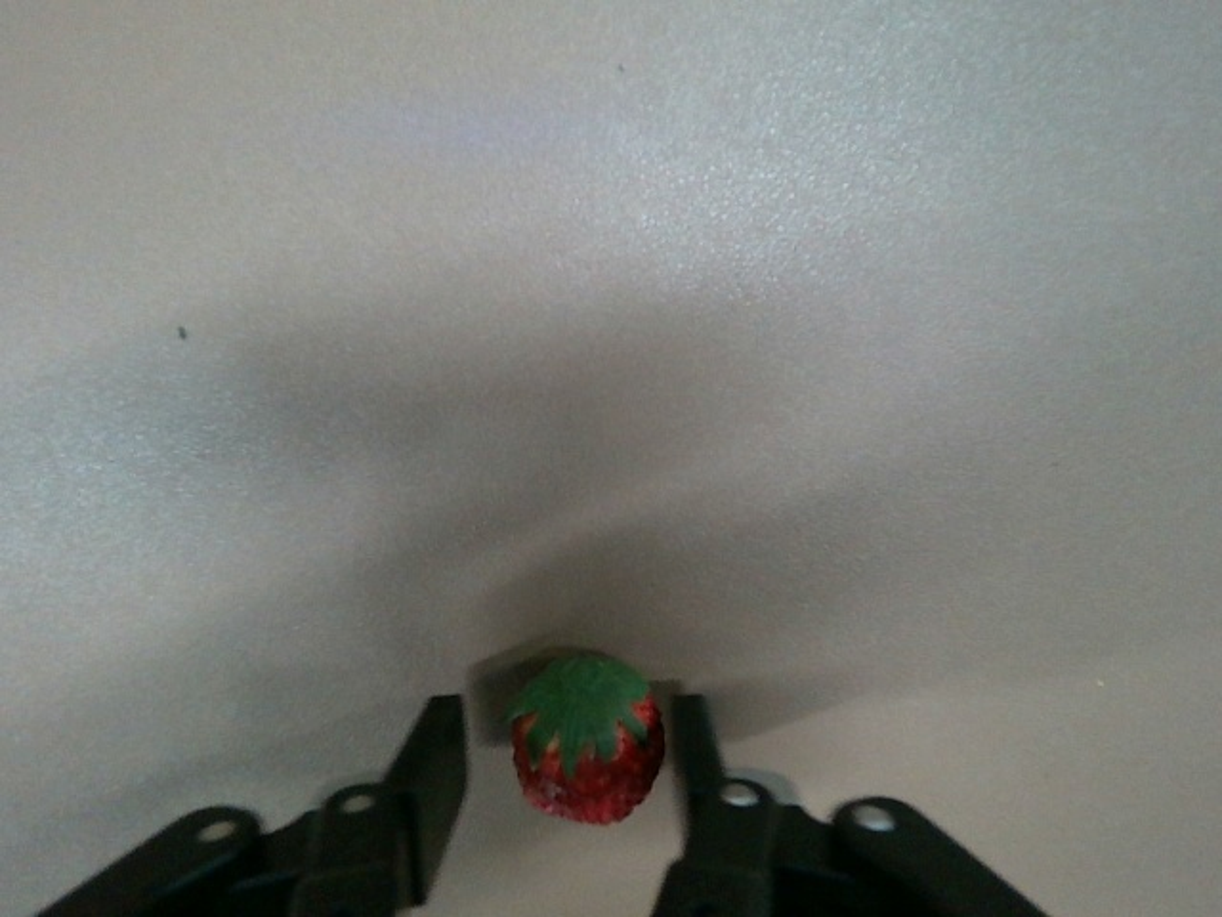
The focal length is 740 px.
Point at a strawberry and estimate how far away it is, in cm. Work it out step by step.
Position in the image: (587, 721)
Edge pixels: (587, 656), (587, 822)
Size in the image = 822 - 656 = 166 px
Real size ≈ 3.2 cm
Depth = focal length · real size / size in the image = 740 · 3.2 / 166 = 14.3 cm
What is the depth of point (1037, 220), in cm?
13.8
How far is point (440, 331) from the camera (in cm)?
14.3
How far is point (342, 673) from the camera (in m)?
0.160
